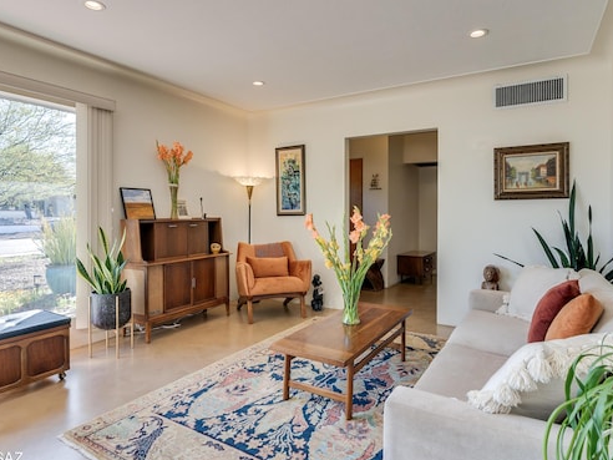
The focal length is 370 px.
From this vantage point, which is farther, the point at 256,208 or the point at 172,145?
the point at 256,208

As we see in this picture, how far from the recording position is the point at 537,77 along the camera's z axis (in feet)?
11.4

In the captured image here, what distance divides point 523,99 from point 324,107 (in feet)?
7.52

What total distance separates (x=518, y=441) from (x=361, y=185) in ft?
17.4

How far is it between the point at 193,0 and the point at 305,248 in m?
3.32

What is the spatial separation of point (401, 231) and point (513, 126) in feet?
10.2

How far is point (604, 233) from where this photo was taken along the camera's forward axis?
10.8ft

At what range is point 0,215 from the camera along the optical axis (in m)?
3.11

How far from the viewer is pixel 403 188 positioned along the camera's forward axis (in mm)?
6587

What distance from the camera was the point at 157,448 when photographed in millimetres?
1997

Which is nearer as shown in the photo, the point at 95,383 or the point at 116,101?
the point at 95,383

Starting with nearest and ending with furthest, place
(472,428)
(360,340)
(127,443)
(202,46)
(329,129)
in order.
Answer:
1. (472,428)
2. (127,443)
3. (360,340)
4. (202,46)
5. (329,129)

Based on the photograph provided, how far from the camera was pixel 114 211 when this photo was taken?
12.3 ft

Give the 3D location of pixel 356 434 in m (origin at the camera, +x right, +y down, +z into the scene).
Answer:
(0.28, 1.14, 2.09)

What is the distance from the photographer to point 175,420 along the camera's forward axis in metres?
2.24

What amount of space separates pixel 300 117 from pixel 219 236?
6.35 feet

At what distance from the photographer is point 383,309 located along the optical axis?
3070 millimetres

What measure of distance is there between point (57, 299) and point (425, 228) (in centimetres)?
596

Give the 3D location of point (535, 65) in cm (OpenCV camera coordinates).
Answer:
(218, -157, 340)

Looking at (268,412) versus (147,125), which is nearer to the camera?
(268,412)

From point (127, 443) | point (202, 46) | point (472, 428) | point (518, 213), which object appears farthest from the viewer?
point (518, 213)

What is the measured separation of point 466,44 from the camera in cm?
296

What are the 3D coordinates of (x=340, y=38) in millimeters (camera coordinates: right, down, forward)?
(273, -1527, 2855)
